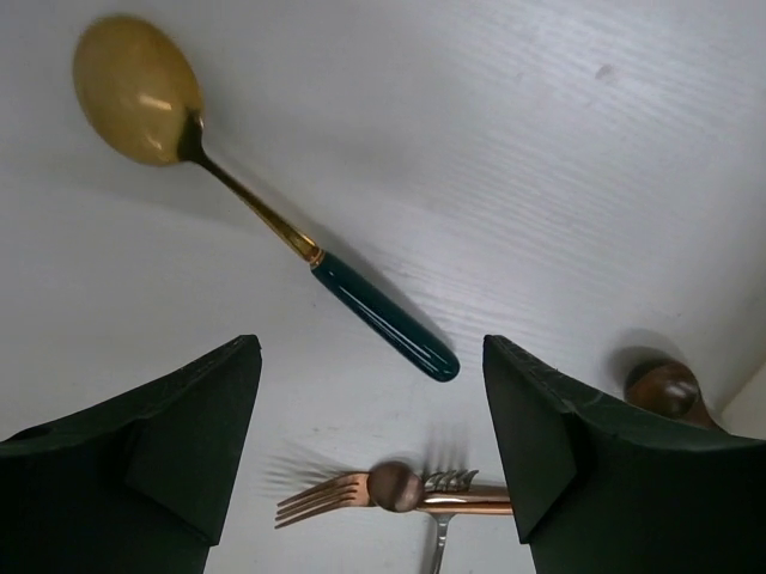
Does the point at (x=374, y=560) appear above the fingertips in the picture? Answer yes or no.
No.
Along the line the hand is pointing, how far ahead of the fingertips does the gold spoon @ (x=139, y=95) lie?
About 51 millimetres.
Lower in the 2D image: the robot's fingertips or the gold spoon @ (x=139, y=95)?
The robot's fingertips.
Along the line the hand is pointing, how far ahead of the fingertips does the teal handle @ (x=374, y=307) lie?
About 33 millimetres.
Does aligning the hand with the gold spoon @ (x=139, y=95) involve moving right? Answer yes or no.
no
